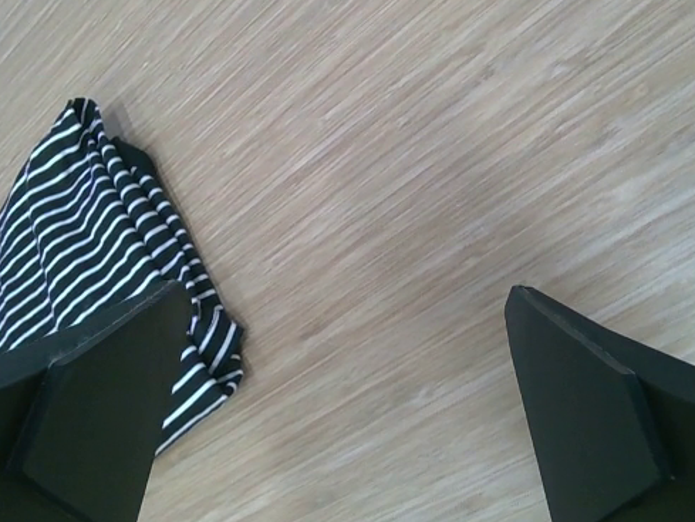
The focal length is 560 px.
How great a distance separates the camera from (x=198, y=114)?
309mm

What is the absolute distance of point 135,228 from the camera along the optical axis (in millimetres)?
292

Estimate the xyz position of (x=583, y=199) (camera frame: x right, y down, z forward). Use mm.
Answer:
(91, -23, 211)

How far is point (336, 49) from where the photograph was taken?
269 mm

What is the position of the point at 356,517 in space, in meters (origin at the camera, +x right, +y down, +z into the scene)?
(0.004, 0.112, 0.247)

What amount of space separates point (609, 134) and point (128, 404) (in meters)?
0.19

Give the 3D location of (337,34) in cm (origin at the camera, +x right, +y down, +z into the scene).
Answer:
(-0.5, -11.2, 26.9)

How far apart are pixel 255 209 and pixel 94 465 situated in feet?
0.64

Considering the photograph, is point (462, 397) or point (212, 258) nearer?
point (462, 397)

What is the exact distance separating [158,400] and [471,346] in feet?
0.44

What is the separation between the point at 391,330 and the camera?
9.66 inches

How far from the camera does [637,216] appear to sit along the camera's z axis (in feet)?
0.66

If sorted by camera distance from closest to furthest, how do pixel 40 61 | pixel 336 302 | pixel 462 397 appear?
1. pixel 462 397
2. pixel 336 302
3. pixel 40 61

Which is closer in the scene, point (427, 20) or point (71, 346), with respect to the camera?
point (71, 346)

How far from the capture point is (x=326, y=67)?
0.27m

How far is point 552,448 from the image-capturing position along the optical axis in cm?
11.9

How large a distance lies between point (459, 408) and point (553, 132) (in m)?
0.12

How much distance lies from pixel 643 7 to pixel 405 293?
0.480ft

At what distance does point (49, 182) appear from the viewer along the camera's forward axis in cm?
31.6

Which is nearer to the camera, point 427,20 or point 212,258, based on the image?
point 427,20

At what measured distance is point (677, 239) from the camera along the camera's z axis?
0.20m

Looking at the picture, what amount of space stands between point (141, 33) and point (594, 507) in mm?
346

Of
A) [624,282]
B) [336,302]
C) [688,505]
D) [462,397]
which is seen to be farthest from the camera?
[336,302]
